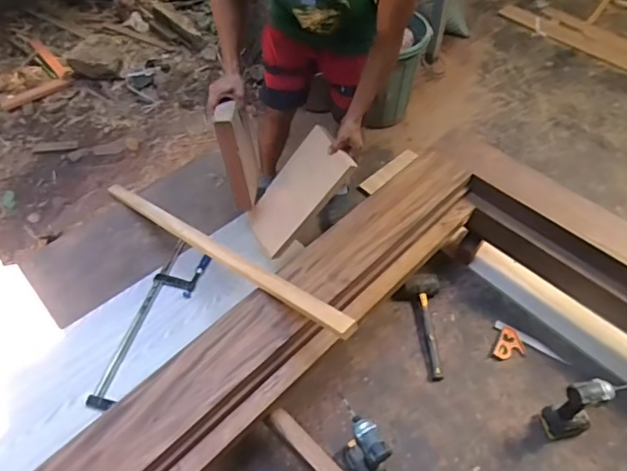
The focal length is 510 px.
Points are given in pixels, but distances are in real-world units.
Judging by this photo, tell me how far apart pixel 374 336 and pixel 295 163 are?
0.607 metres

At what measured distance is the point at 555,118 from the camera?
8.064ft

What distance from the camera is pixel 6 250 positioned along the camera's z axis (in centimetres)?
210.5

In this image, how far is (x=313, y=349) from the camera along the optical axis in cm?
138.1

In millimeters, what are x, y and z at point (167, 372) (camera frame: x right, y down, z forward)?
(-371, 348, 1304)

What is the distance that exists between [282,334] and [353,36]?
0.942 metres

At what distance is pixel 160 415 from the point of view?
1.189 meters

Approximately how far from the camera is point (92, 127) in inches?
105.33

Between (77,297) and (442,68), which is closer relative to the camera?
(77,297)

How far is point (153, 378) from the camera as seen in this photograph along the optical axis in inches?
51.62

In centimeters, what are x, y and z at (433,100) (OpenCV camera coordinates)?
(57.3, -64.4, 245.2)

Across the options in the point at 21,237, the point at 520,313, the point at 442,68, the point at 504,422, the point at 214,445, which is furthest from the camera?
the point at 442,68

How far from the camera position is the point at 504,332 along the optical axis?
1674 mm

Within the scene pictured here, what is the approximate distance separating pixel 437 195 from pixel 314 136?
1.390 ft

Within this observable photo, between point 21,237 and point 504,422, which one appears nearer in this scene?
point 504,422

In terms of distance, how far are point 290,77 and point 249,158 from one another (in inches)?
12.68

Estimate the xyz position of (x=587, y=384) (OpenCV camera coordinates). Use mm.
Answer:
(703, 381, 1320)

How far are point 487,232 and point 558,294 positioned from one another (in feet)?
1.012

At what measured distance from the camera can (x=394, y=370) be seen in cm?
161.2

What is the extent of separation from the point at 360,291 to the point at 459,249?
0.600 meters

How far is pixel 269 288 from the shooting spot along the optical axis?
1368mm

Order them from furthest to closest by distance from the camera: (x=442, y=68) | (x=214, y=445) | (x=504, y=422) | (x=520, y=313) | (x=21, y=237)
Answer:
(x=442, y=68) → (x=21, y=237) → (x=520, y=313) → (x=504, y=422) → (x=214, y=445)

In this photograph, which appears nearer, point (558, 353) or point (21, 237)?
point (558, 353)
